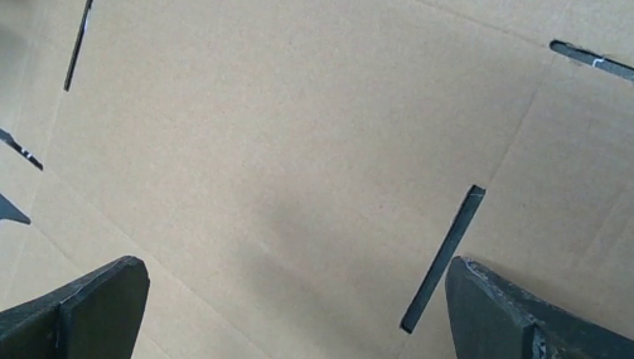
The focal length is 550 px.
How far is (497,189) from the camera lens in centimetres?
15.2

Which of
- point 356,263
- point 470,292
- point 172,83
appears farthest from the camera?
point 172,83

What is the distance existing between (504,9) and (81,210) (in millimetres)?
200

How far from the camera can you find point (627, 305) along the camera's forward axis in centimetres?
13.3

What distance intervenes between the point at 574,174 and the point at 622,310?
0.036 metres

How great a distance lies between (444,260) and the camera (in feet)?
0.523

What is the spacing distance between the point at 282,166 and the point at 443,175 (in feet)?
0.190

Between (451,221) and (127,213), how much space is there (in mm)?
144

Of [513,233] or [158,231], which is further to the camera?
[158,231]

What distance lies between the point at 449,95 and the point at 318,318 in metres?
0.084

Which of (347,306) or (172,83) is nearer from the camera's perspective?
(347,306)

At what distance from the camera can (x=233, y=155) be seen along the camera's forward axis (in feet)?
0.669

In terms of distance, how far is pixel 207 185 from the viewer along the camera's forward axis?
211mm

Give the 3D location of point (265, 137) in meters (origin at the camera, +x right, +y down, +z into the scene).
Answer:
(-0.018, -0.015, 0.196)

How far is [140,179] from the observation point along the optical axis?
0.231 metres

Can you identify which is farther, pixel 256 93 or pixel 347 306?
pixel 256 93

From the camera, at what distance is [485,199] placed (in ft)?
0.503

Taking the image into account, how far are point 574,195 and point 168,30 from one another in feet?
0.541

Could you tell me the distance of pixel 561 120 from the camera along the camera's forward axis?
143 millimetres

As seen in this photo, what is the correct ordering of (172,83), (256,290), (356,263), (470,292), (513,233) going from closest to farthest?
1. (470,292)
2. (513,233)
3. (356,263)
4. (256,290)
5. (172,83)

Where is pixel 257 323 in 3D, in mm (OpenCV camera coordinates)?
(-21, 52, 196)

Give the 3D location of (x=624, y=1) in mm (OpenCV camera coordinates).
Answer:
(77, -44, 136)

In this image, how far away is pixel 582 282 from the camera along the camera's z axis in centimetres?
13.9
